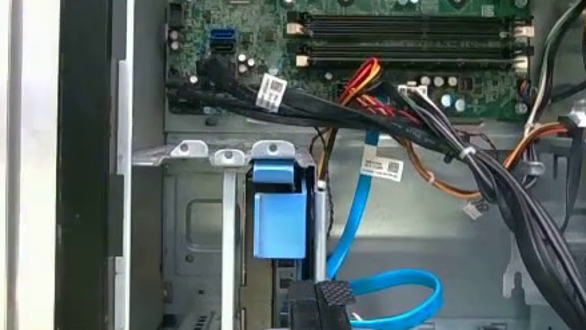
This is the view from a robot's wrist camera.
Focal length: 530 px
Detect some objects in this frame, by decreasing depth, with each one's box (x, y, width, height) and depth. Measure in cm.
1. metal drive bracket: [132, 139, 182, 28]; 21.7 cm
2. blue plastic latch: [252, 159, 55, 100]; 21.7 cm

